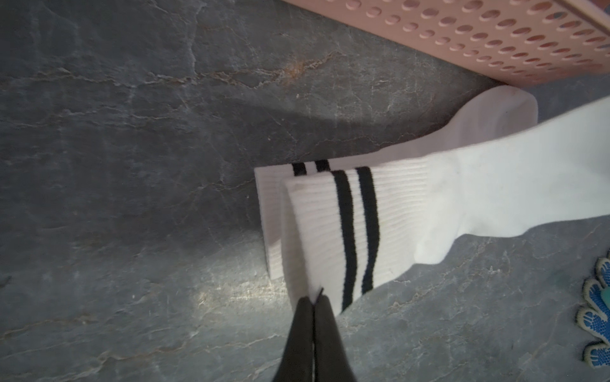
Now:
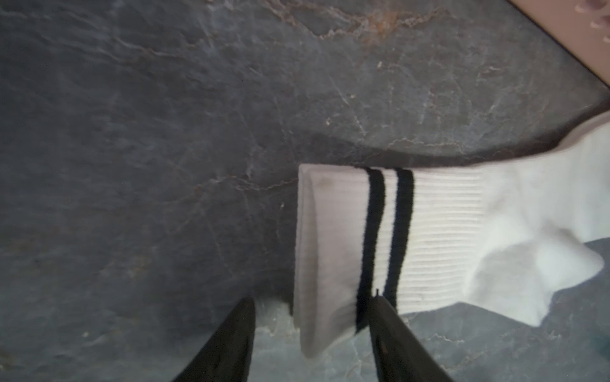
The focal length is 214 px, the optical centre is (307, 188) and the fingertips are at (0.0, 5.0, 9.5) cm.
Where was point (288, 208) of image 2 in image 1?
[252, 198]
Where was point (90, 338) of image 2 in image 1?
[136, 298]
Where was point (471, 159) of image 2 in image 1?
[381, 145]
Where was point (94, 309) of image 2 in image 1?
[137, 279]
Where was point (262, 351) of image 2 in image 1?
[250, 298]
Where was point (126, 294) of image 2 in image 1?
[155, 268]
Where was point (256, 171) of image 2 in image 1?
[226, 177]
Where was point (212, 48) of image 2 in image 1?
[188, 108]
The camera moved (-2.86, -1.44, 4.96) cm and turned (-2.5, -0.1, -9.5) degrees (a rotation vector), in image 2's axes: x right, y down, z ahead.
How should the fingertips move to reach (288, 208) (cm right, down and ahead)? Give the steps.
Same point in image 1: (252, 198)
Lens distortion: small
Without the rotation = (252, 198) rotated by (2.5, 0.1, 9.5) degrees = (252, 180)
Disparity in x = 252 - 288 = -36 px
Pixels from centre = 252 - 307 = -55 px
Depth = (focal length * move right - pixels from centre * move ahead) / disparity = (214 * (-2.86) - (-55) * 4.96) / (-36) = (-612.04 - (-272.8)) / (-36) = -339.24 / (-36) = 9.4 cm
Right of the camera = (x - centre x) * depth / focal length = (288 - 307) * 9.4 / 214 = -0.8 cm
Down from the camera = (y - centre y) * depth / focal length = (208 - 188) * 9.4 / 214 = 0.9 cm
From the fingertips = (right, down, depth) - fingertips = (-0.8, 0.9, 9.4) - (0.0, 5.0, 9.5) = (-0.8, -4.1, -0.1) cm
Between the fingers? no
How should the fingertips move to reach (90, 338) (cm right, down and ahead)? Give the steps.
Same point in image 1: (136, 298)
Lens distortion: small
Without the rotation = (136, 298) rotated by (2.5, 0.1, 9.5) degrees = (125, 258)
Disparity in y = 258 - 338 = -80 px
Pixels from centre = 258 - 188 = 70 px
Depth = (focal length * move down - pixels from centre * move ahead) / disparity = (214 * (-1.44) - 70 * 4.96) / (-80) = (-308.16 - 347.2) / (-80) = -655.36 / (-80) = 8.2 cm
Right of the camera: about -8.3 cm
Down from the camera: about 5.4 cm
From the fingertips = (right, down, depth) - fingertips = (-8.3, 5.4, 8.2) - (0.0, 5.0, 9.5) = (-8.3, 0.4, -1.3) cm
Between the fingers? no
